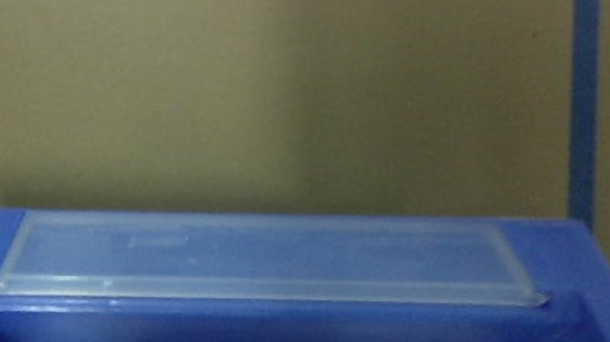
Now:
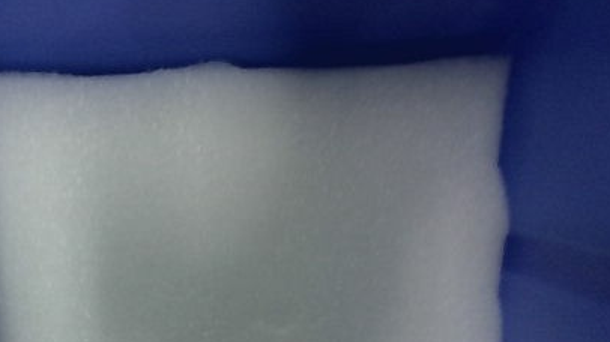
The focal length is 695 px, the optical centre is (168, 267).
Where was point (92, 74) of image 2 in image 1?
out of view
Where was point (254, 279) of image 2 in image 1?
out of view
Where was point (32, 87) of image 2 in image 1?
out of view
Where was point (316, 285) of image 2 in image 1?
out of view
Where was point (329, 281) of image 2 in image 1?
out of view
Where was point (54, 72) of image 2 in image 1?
out of view
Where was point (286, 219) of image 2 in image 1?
out of view
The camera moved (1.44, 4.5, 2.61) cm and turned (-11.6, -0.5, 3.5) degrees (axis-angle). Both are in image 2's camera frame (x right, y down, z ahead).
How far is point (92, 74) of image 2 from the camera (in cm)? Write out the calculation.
In image 1: out of view, so can't triangulate
Depth by eye: about 20.8 cm
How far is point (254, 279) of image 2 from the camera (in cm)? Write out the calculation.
In image 1: out of view, so can't triangulate
Depth by eye: about 21.2 cm
